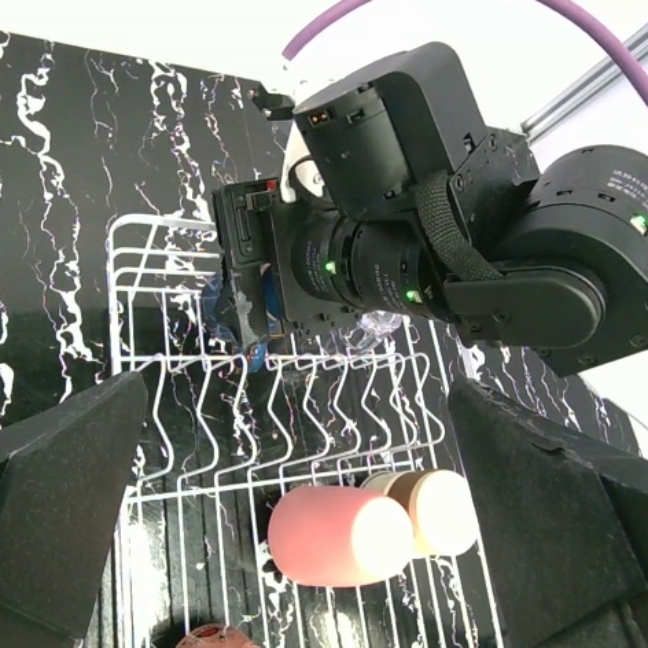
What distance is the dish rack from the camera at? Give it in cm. 47.5
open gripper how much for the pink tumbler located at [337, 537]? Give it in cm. 6.7
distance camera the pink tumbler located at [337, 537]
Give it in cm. 36.2
